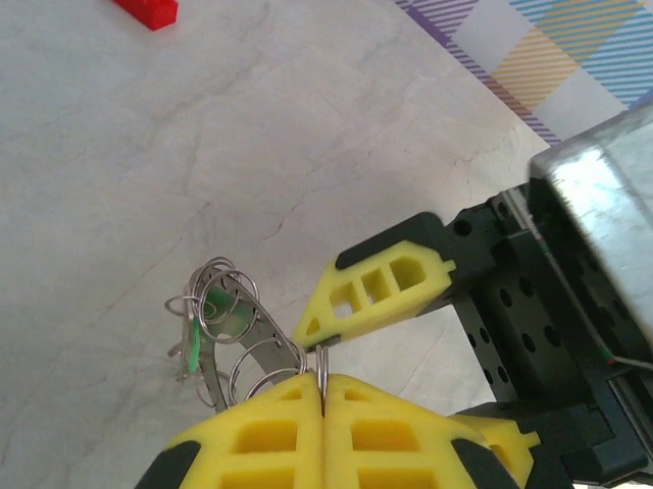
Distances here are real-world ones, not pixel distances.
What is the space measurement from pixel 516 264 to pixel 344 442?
8.9 cm

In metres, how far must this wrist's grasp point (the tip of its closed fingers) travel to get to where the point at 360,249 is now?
0.06

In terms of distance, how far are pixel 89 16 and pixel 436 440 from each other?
0.40m

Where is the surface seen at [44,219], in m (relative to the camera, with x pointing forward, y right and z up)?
(0.233, -0.162, 0.015)

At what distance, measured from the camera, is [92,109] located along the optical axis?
0.932 ft

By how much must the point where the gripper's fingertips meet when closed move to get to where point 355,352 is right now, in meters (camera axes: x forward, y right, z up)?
(0.179, 0.023, -0.038)

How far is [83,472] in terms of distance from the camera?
183 mm

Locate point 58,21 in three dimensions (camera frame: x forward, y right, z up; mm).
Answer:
(312, -207, 177)

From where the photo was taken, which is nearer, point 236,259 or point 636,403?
point 636,403

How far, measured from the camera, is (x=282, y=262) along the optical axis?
0.28m

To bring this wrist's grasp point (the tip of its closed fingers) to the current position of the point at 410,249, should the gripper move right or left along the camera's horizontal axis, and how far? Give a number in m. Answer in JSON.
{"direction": "right", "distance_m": 0.029}

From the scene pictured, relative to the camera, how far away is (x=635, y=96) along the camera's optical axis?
1.784 ft

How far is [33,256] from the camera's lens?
0.22m

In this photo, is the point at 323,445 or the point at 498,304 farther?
the point at 498,304

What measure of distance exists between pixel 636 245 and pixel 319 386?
0.06 m

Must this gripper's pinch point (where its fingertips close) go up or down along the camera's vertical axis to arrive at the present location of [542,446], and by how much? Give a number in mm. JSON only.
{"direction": "down", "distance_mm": 19}

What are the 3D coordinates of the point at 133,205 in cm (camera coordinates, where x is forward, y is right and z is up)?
(26.0, -12.2, 2.7)

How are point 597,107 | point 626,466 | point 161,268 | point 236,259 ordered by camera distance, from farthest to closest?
point 597,107, point 236,259, point 161,268, point 626,466

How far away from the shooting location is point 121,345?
0.708 feet

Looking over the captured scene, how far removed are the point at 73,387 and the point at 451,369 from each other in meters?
0.24

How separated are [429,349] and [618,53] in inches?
20.42

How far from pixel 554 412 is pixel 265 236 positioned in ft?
0.71

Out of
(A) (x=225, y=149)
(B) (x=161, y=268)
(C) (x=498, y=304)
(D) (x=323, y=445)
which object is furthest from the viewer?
(A) (x=225, y=149)

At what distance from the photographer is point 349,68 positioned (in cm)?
45.1

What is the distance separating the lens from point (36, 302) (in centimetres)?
21.0

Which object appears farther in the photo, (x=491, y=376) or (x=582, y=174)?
(x=491, y=376)

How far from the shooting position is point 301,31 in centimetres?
45.0
